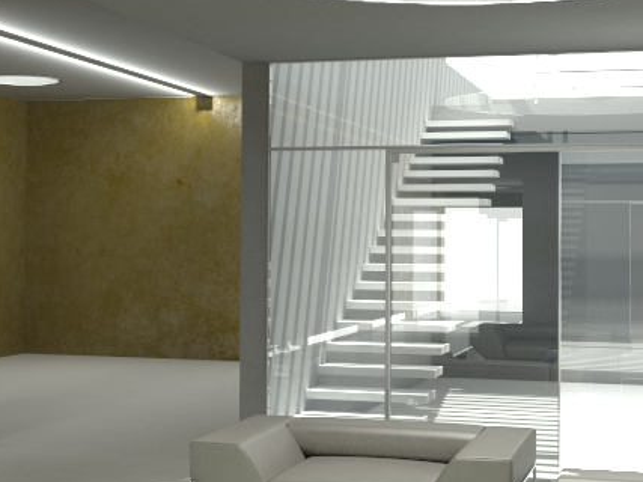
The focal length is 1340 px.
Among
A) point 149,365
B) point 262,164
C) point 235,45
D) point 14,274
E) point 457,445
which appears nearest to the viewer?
point 457,445

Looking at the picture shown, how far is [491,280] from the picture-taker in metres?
8.53

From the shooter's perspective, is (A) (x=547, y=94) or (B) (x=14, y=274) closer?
(A) (x=547, y=94)

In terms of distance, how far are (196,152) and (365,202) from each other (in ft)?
26.7

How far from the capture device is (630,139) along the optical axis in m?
8.35

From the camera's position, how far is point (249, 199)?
29.5 feet

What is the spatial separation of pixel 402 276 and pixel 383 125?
3.25 feet

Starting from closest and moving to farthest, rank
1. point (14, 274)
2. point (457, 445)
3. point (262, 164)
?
1. point (457, 445)
2. point (262, 164)
3. point (14, 274)

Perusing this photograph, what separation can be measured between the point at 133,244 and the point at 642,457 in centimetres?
970

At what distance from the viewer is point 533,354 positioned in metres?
8.46

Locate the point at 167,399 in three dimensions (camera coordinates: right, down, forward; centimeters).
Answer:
(-144, 148, 1248)

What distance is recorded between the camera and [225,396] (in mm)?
12779

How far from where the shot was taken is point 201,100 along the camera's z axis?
16.7 meters

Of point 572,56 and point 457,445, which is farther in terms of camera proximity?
point 572,56

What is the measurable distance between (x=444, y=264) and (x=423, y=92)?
3.68 feet

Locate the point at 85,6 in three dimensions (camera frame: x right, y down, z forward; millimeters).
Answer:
(-1835, -1817, 10241)

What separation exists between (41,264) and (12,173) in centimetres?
124

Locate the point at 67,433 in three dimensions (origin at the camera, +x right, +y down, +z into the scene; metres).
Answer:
(-1.97, 1.48, 10.28)

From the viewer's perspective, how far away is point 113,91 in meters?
16.1

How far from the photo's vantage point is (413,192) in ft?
28.4

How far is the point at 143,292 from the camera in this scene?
1684 centimetres

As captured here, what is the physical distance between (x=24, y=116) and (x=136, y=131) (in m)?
1.57

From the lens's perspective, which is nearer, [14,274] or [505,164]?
[505,164]
